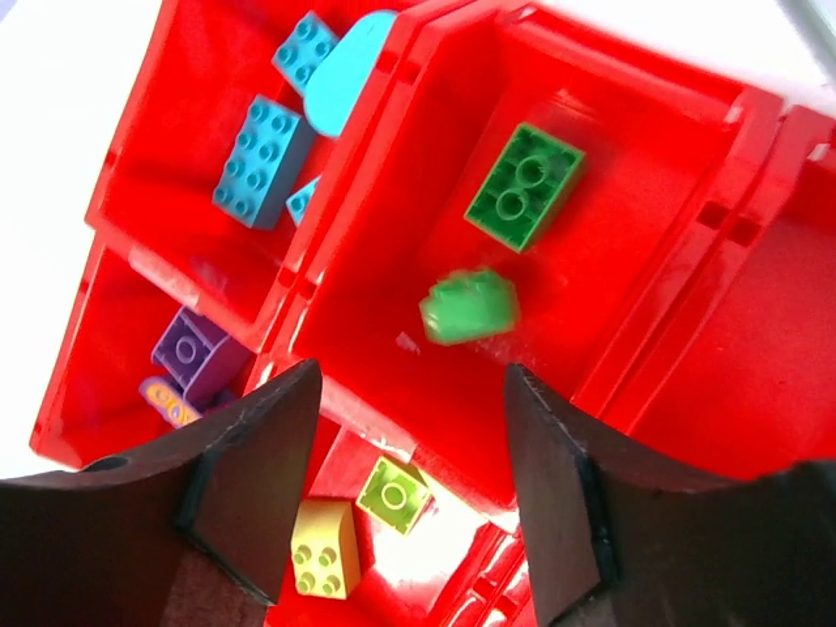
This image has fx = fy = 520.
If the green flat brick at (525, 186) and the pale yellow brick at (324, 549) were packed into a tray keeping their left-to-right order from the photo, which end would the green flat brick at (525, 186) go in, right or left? right
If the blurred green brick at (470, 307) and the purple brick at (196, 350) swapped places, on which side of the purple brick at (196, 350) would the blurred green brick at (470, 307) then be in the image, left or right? left
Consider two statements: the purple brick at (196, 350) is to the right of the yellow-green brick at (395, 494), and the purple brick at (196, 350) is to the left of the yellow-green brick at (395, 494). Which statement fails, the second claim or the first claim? the first claim
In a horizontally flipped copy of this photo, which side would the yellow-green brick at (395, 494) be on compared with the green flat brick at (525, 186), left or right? right
